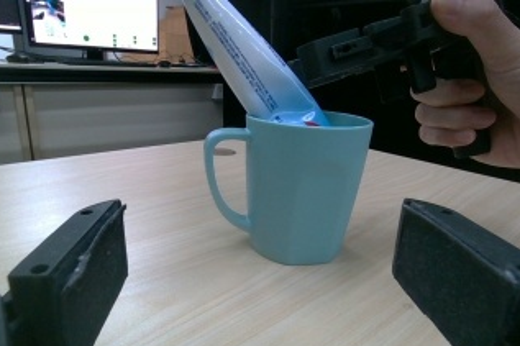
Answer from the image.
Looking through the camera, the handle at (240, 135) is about 24 centimeters away.
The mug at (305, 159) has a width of 11 centimeters.
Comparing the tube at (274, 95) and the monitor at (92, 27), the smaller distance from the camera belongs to the tube.
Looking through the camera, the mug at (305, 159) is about 23 centimeters away.
